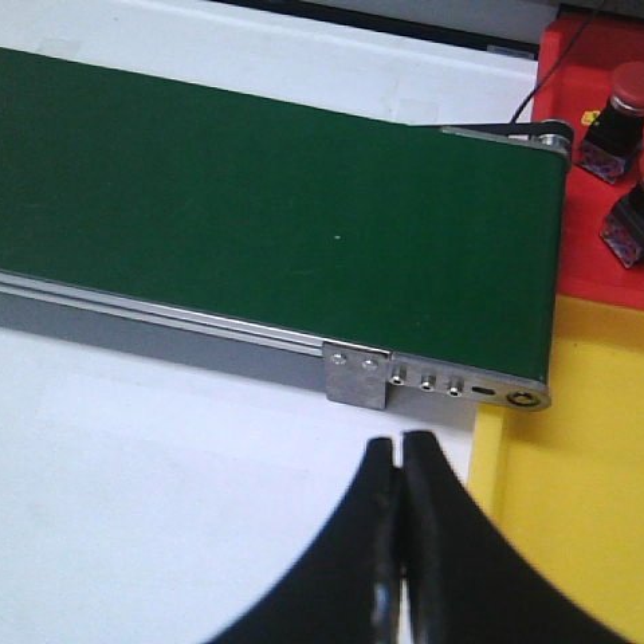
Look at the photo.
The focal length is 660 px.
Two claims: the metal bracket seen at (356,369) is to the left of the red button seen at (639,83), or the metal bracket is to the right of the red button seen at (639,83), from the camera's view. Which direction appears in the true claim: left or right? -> left
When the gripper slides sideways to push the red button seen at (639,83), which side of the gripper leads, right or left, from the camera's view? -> right
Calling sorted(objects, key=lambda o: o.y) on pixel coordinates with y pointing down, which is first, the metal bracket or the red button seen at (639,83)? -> the red button
